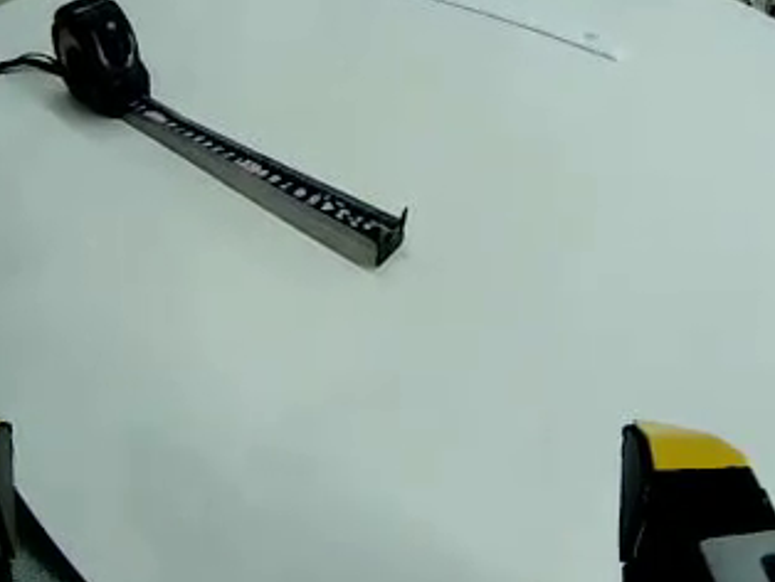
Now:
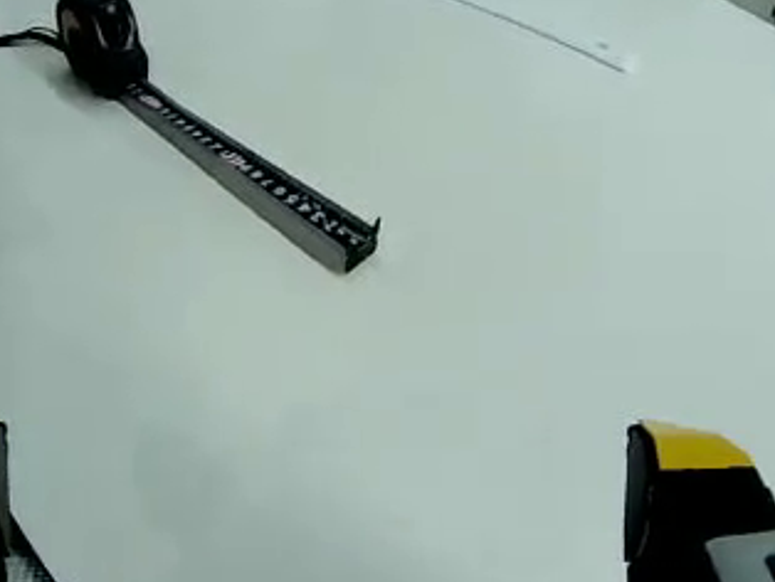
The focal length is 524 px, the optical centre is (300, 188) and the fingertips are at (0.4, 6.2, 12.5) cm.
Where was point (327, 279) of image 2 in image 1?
[356, 275]
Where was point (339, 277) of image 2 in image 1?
[370, 271]
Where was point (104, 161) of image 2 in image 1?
[110, 176]
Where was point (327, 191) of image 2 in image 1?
[347, 189]
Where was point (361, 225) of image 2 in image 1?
[389, 219]
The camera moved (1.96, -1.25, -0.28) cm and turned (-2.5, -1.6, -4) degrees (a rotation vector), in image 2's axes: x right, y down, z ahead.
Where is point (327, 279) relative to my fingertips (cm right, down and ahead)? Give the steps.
In image 1: (356, 275)
Lens distortion: small
With the camera's turn undone = (356, 275) rotated by (2.5, 1.6, 4) degrees = (365, 256)
Disparity in x = 365 − 327 = 38 px
Pixels from centre = 365 − 300 = 65 px
Depth = (focal length × move right − pixels from centre × move ahead) / disparity = (524 × 1.96 − 65 × (-0.28)) / 38 = (1027.04 − (-18.2)) / 38 = 1045.24 / 38 = 27.5 cm
Right of the camera = (x − centre x) × depth / focal length = (327 − 300) × 27.5 / 524 = 1.4 cm
Down from the camera = (y − centre y) × depth / focal length = (279 − 188) × 27.5 / 524 = 4.8 cm
Offset = (right, down, depth) − fingertips = (1.4, 4.8, 27.5) − (0.4, 6.2, 12.5) = (1.0, -1.4, 15.0) cm
Between the fingers? no
